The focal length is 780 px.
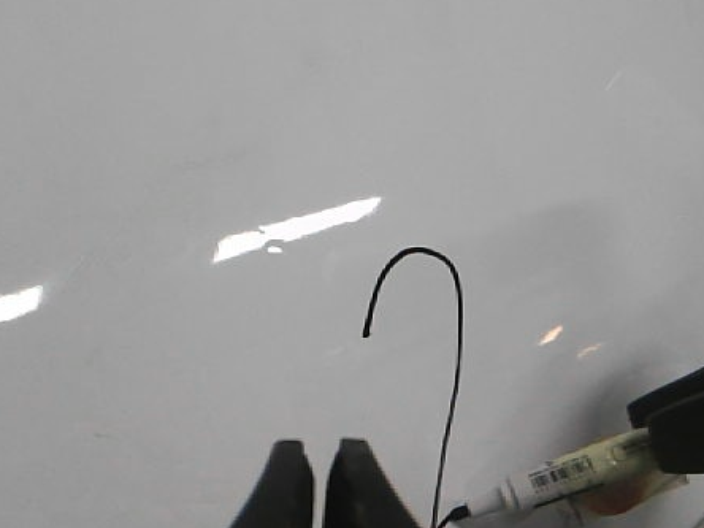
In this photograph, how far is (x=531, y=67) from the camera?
0.37 meters

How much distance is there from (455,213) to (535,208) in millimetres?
53

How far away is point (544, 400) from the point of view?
0.35 meters

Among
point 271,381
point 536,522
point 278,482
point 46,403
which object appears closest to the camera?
point 278,482

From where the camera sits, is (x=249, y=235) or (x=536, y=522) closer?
(x=249, y=235)

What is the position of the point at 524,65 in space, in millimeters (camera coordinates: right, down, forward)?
(78, -91, 363)

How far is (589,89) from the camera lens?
0.40 meters

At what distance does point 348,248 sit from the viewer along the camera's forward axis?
284 mm

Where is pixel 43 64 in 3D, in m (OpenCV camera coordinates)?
(-0.087, -0.056, 0.219)

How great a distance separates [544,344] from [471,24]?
0.14 m

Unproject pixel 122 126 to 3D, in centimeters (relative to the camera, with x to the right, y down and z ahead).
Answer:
(-6.8, -4.1, 23.2)

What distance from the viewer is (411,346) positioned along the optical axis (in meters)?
0.30

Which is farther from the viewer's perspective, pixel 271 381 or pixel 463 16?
pixel 463 16

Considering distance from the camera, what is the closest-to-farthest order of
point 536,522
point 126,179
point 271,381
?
1. point 126,179
2. point 271,381
3. point 536,522

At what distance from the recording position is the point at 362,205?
0.29 meters

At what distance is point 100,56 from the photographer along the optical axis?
230 millimetres

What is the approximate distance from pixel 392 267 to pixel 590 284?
5.07 inches

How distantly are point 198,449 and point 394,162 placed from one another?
0.13m

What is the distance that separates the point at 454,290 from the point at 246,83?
0.12 m

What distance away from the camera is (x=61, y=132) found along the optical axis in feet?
0.72

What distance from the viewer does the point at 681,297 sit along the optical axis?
43.7 centimetres

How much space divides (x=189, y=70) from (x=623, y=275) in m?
0.25

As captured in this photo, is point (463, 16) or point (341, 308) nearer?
point (341, 308)
